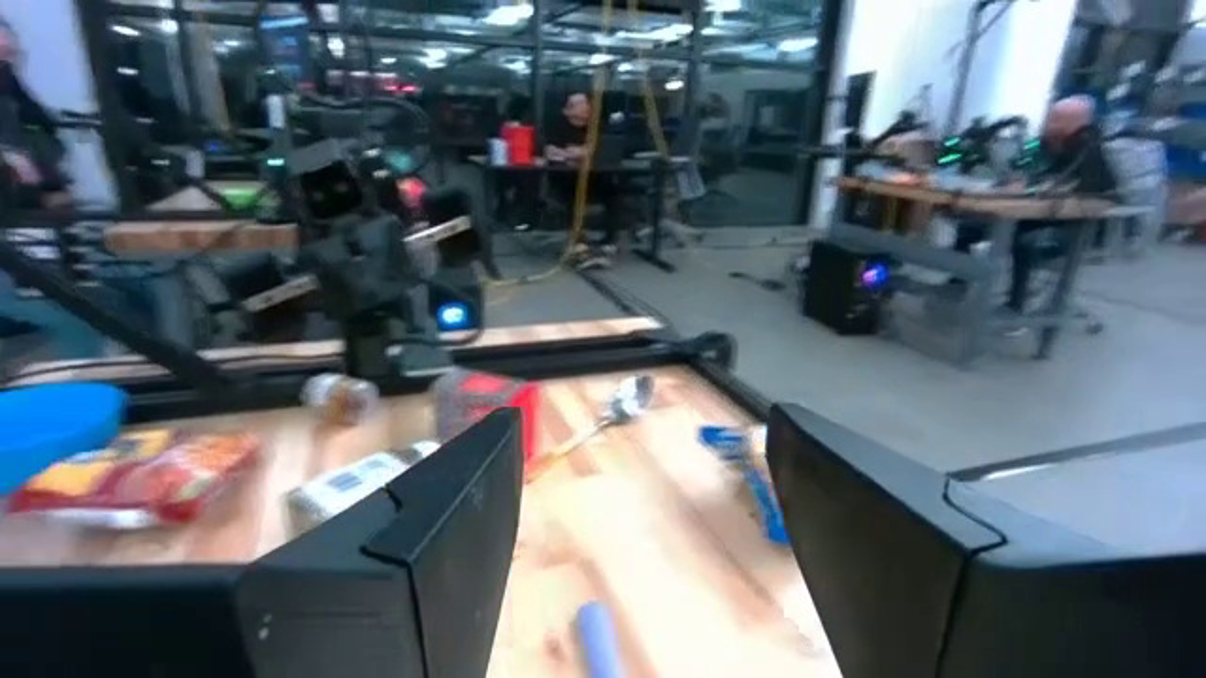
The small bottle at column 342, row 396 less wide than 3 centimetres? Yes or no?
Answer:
no
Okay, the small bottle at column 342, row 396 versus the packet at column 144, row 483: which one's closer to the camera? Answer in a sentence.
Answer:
Of the small bottle at column 342, row 396 and the packet at column 144, row 483, the shallower in depth is the packet.
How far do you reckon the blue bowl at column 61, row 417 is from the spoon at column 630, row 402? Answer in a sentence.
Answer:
In the real scene, the blue bowl at column 61, row 417 and the spoon at column 630, row 402 are separated by 49.6 centimetres, point to point.
